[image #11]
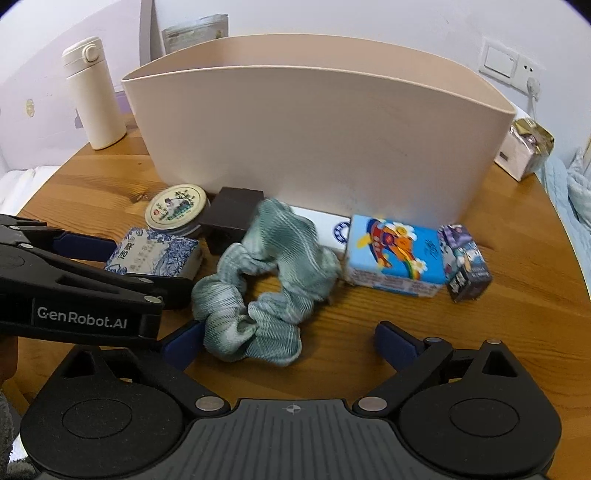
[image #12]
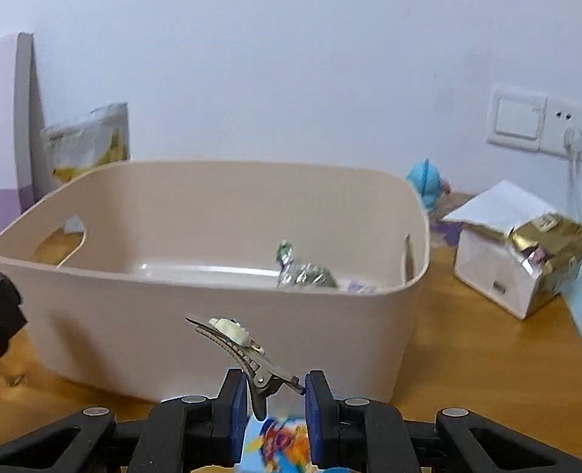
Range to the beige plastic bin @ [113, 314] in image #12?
Close to 242 millimetres.
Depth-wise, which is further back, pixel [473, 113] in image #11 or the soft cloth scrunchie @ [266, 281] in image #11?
My answer is the soft cloth scrunchie @ [266, 281] in image #11.
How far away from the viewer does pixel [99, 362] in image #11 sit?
Depth: 66 millimetres.
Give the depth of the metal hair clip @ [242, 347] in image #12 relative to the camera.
Its depth is about 140 millimetres.
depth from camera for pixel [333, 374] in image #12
Somewhere near 240 millimetres.
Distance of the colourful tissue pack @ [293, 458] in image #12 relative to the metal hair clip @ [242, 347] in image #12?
Estimated: 133 millimetres.
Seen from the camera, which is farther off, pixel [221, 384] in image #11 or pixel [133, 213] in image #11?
Farther: pixel [133, 213] in image #11
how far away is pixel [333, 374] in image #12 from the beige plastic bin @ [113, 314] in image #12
Close to 131 millimetres.
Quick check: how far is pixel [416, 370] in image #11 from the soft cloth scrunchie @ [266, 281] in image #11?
roughly 123 millimetres
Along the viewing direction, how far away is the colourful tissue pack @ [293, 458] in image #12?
I'd say 235 millimetres.
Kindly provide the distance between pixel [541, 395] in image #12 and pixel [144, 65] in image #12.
About 718 millimetres apart.
